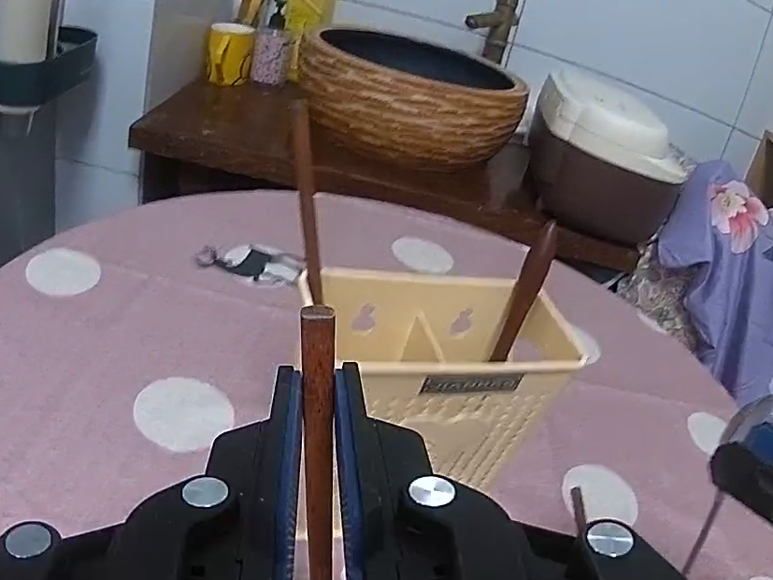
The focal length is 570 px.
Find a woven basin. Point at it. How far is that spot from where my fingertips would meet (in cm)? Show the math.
Where the fingertips would meet: pixel (317, 385), depth ≈ 13.1 cm
Woven basin: pixel (402, 99), depth ≈ 76.1 cm
Ahead = object depth - fingertip depth = 76.1 - 13.1 = 63.0 cm
Right of the fingertips ≈ 11.5 cm
Down from the fingertips ≈ -22.0 cm
Total distance = √(ahead² + right² + down²) = √(63.0² + 11.5² + (-22.0)²) = 67.7 cm
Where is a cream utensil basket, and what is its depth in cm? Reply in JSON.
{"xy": [418, 336], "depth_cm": 31.2}
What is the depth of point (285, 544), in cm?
7.3
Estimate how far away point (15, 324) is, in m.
0.414
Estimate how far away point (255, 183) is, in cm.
84.0
